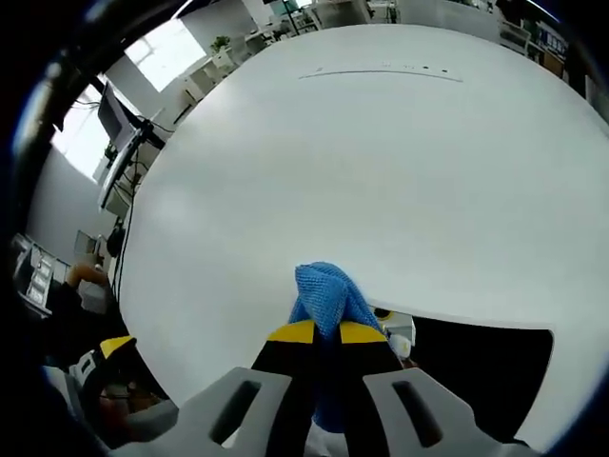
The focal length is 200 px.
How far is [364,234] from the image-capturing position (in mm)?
156

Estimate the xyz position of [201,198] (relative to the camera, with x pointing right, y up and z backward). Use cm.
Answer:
(-15.9, 4.6, -24.8)

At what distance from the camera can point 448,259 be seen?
0.413ft

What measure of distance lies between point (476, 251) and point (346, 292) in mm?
114

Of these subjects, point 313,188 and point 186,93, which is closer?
point 313,188

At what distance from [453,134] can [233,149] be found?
298 mm

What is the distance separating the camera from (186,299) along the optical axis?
189 millimetres

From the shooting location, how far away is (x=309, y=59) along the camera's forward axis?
0.37 metres

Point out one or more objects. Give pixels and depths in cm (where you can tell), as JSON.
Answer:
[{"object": "blue cloth", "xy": [328, 300], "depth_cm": 9.3}, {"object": "mirror", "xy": [485, 371]}]

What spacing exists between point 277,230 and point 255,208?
42 millimetres

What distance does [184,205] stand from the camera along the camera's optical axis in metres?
0.26

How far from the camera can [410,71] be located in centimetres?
23.8

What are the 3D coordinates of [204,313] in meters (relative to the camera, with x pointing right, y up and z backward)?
(-0.115, -0.086, -0.174)

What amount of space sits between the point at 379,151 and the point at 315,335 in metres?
0.18

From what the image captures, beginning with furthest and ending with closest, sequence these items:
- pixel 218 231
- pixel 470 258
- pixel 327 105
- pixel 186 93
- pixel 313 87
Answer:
pixel 186 93
pixel 313 87
pixel 327 105
pixel 218 231
pixel 470 258

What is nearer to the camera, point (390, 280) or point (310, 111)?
point (390, 280)

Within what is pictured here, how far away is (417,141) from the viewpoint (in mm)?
176

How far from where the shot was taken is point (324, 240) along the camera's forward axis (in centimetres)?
16.5
